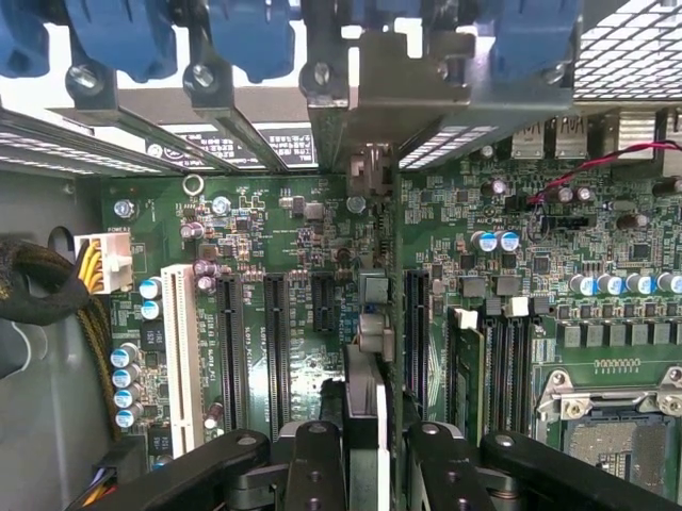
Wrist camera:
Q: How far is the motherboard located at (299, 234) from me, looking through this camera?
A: 7.2 inches
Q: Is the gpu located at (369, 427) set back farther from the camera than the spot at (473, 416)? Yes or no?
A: No
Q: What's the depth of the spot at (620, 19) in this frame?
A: 3.3 inches
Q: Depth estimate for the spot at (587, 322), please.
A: 7.5 inches
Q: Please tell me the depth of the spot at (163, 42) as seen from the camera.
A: 2.5 inches
